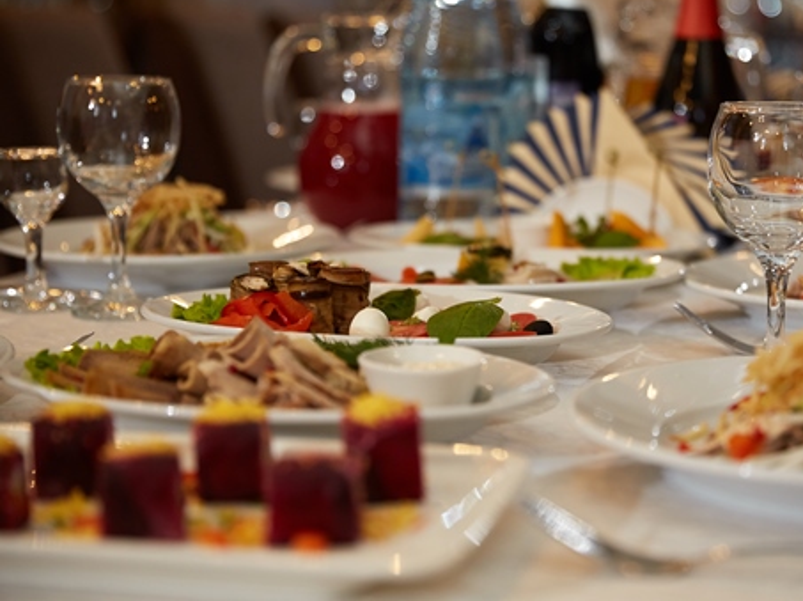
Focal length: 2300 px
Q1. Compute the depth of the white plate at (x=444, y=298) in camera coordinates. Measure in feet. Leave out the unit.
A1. 5

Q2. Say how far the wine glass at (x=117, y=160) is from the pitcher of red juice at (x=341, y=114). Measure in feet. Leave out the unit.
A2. 2

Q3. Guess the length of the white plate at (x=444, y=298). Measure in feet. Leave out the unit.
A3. 1

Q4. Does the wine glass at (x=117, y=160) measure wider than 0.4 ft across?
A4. No

